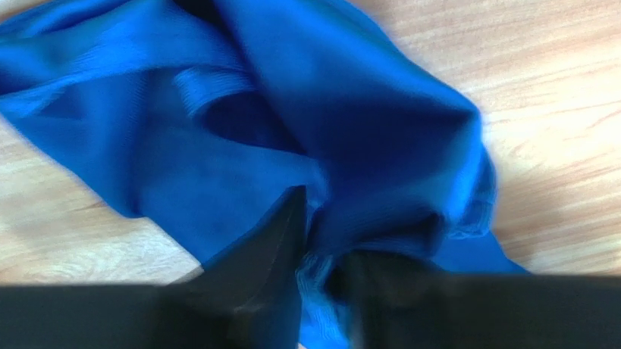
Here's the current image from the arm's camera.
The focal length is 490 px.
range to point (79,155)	13.8 cm.
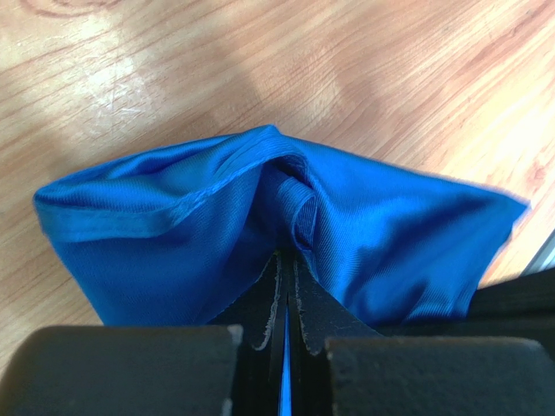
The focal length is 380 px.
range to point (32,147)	9.4 cm.
